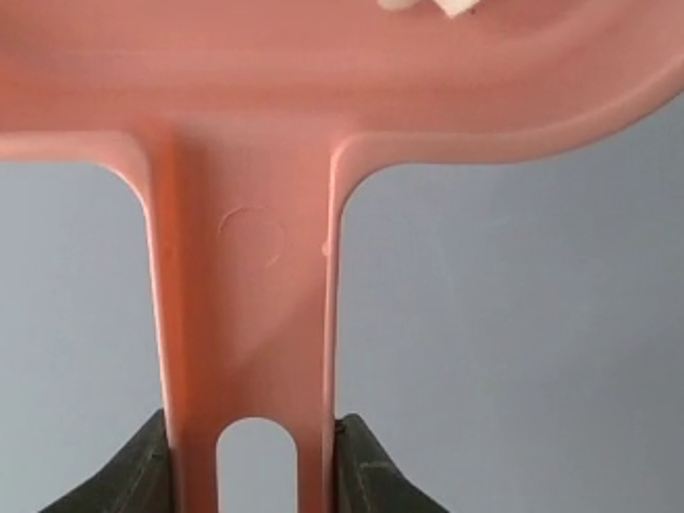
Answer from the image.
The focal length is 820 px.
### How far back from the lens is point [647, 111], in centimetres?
10.9

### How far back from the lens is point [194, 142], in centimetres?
11.3

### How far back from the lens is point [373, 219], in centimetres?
30.0

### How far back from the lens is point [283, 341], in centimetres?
11.9

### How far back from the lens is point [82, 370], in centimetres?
26.8

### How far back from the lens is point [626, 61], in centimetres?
11.5

